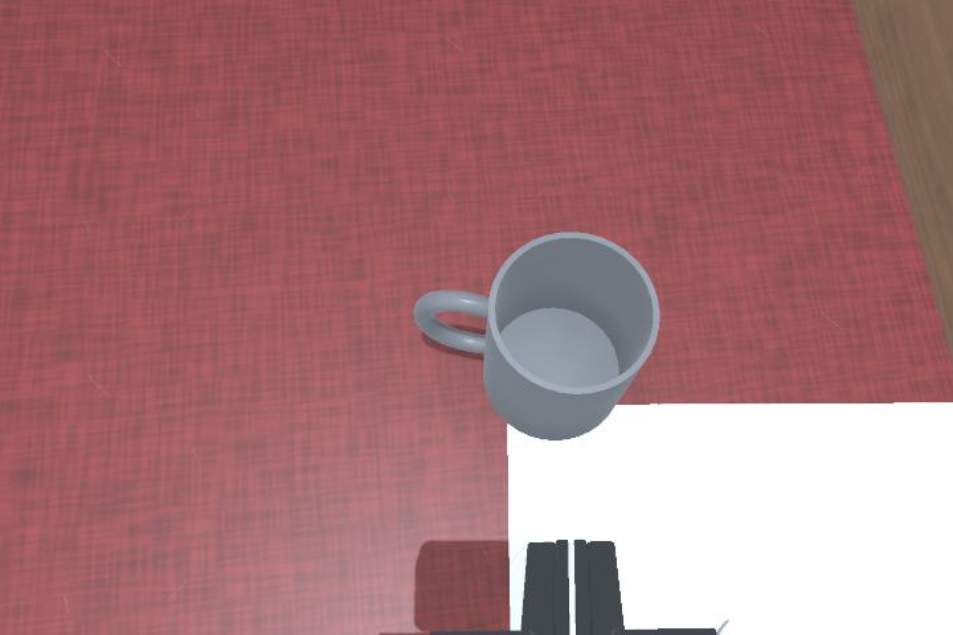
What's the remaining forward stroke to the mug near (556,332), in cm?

roughly 36.0 cm

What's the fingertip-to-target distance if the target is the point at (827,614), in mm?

roughly 374 mm

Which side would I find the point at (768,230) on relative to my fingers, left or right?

right

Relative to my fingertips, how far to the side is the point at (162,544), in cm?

left by 20.1 cm

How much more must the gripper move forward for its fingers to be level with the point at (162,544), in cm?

roughly 28.0 cm

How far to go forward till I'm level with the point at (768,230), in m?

roughly 0.415 m

